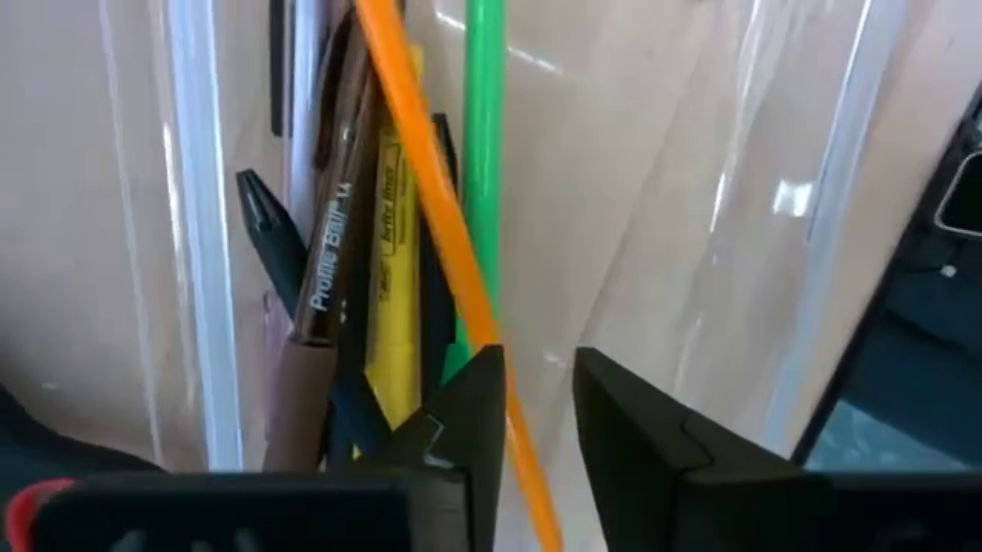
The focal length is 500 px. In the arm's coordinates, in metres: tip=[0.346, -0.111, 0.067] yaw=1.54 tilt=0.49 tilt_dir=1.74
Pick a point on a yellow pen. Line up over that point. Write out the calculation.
Yellow pen: pixel (401, 235)
Spot straight below the gripper: (437, 296)
Offset right in the image ≈ -0.021 m
Offset up in the image ≈ 0.026 m
Image right, in the arm's axes = (cos(yaw), sin(yaw)) = (cos(1.54), sin(1.54)) = (0.031, 1.000)
Image up, in the arm's axes = (-sin(yaw), cos(yaw)) = (-1.000, 0.031)
Move = offset right · image right + offset up · image up = -0.021 · (0.031, 1.000) + 0.026 · (-1.000, 0.031) = (-0.027, -0.020) m
Target = tip + move = (0.346, -0.111) + (-0.027, -0.020) = (0.319, -0.131) m
Distance to move = √((-0.027)² + (-0.020)²) = 0.034 m
Lined up to begin with (within 0.02 m)? 0.034 ≥ 0.02, so no
